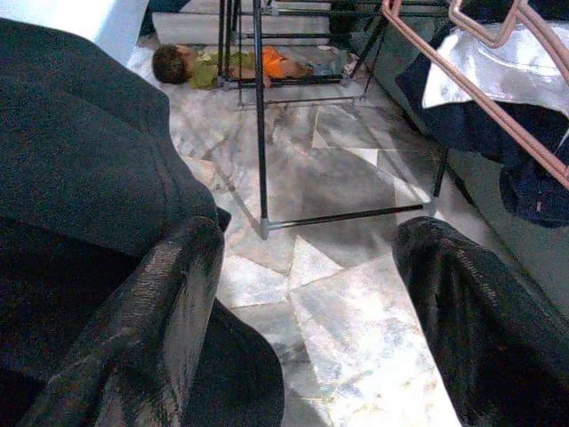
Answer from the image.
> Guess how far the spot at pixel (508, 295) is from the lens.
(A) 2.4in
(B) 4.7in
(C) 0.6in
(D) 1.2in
A
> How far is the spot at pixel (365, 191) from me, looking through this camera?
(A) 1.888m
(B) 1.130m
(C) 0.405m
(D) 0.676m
B
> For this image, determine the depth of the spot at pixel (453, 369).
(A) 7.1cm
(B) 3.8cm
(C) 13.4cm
A
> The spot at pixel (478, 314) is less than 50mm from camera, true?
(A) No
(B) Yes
A
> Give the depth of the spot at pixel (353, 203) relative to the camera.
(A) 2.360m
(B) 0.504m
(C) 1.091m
C
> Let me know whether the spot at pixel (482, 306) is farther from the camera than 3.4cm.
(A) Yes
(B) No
A
